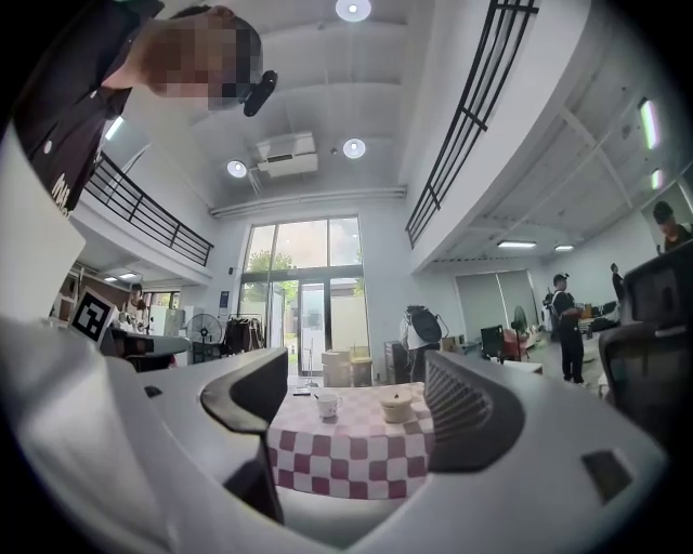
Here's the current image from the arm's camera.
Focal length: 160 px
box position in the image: (396,406)
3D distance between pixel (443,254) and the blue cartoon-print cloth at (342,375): not found
